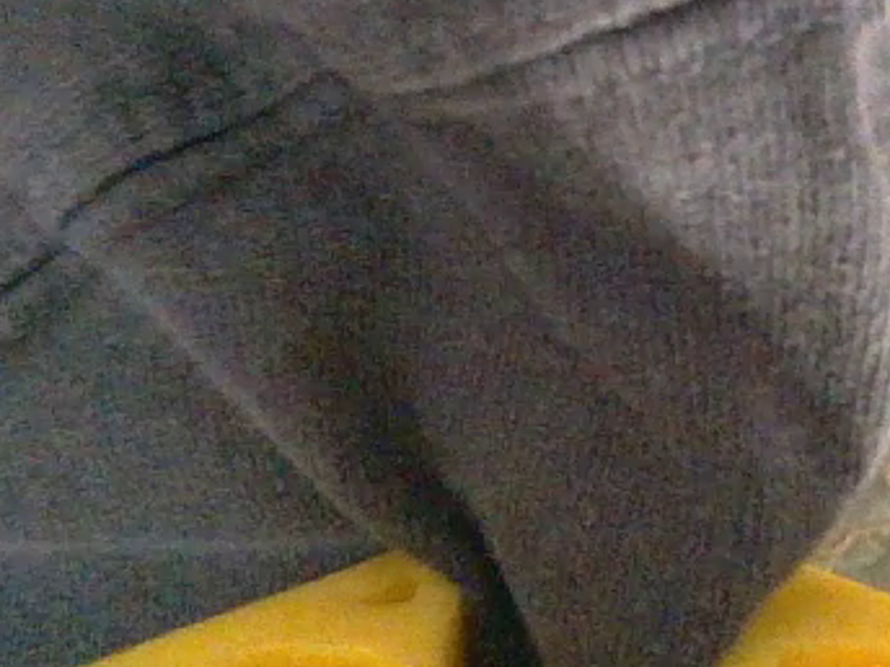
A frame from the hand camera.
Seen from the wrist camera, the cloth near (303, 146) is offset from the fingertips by 2.6 centimeters to the left.
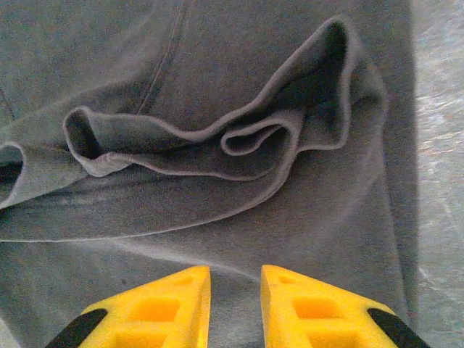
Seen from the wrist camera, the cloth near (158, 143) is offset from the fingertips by 3.2 centimeters to the left.
